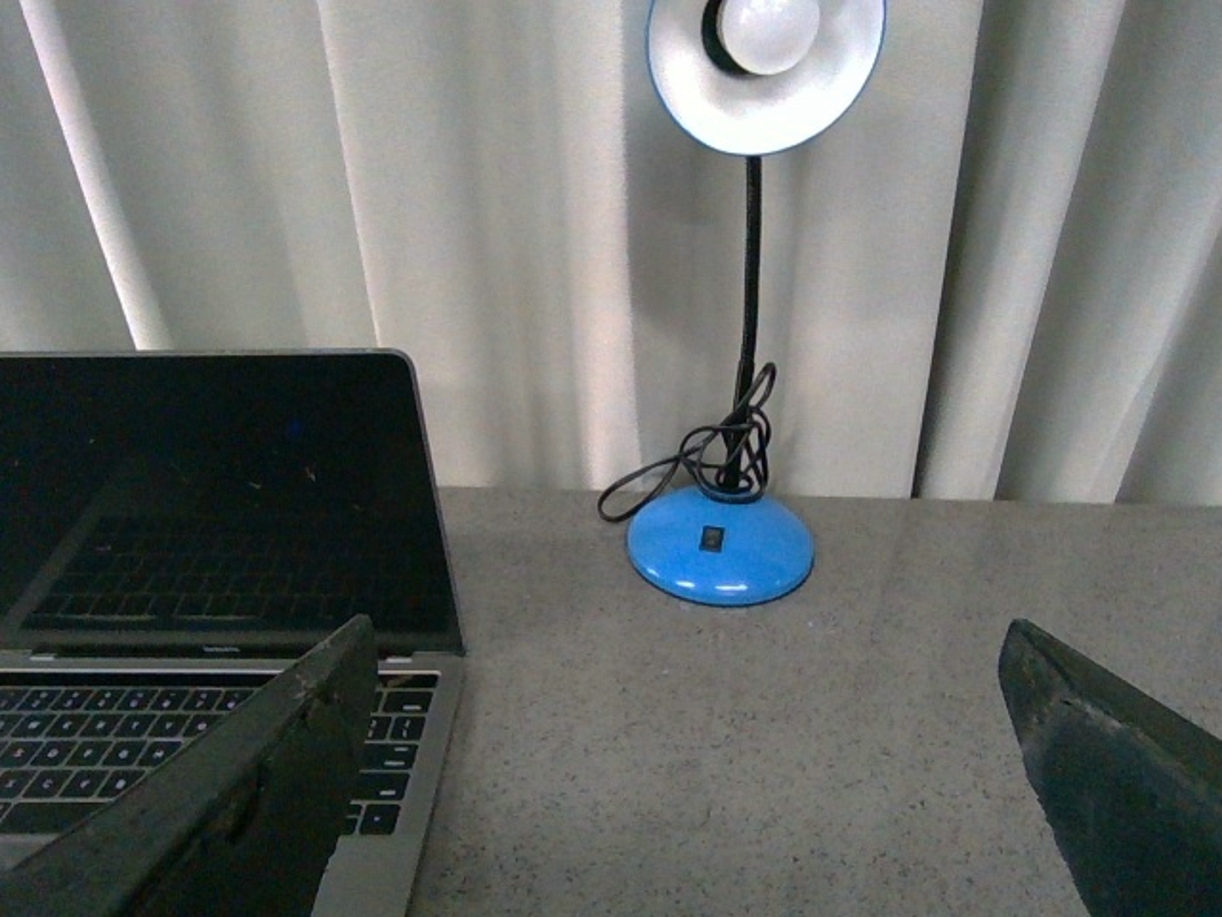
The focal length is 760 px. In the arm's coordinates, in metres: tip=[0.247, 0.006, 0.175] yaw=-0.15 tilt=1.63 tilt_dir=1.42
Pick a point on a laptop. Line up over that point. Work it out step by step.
Laptop: at (130, 726)
Where the gripper would land: below the picture
Offset right in the picture ≈ -0.287 m
Offset up in the picture ≈ 0.236 m
Picture right, in the arm's axes = (cos(yaw), sin(yaw)) = (cos(-0.15), sin(-0.15)) = (0.989, -0.149)
Picture up, in the arm's axes = (-sin(yaw), cos(yaw)) = (0.149, 0.989)
Move = offset right · picture right + offset up · picture up = -0.287 · (0.989, -0.149) + 0.236 · (0.149, 0.989) = (-0.249, 0.276) m
Goal = tip + move = (0.247, 0.006) + (-0.249, 0.276) = (-0.002, 0.282) m
Distance to move = √((-0.249)² + 0.276²) = 0.372 m
Lined up before moving (within 0.02 m)? 0.372 ≥ 0.02, so no
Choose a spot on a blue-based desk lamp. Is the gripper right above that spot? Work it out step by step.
Blue-based desk lamp: at (724, 545)
Where the gripper would land: below the picture
Offset right in the picture ≈ 0.065 m
Offset up in the picture ≈ 0.375 m
Picture right, in the arm's axes = (cos(yaw), sin(yaw)) = (cos(-0.15), sin(-0.15)) = (0.989, -0.149)
Picture up, in the arm's axes = (-sin(yaw), cos(yaw)) = (0.149, 0.989)
Move = offset right · picture right + offset up · picture up = 0.065 · (0.989, -0.149) + 0.375 · (0.149, 0.989) = (0.120, 0.361) m
Goal = tip + move = (0.247, 0.006) + (0.120, 0.361) = (0.367, 0.367) m
Distance to move = √(0.120² + 0.361²) = 0.380 m
Lined up (within 0.02 m)? 0.380 ≥ 0.02, so no
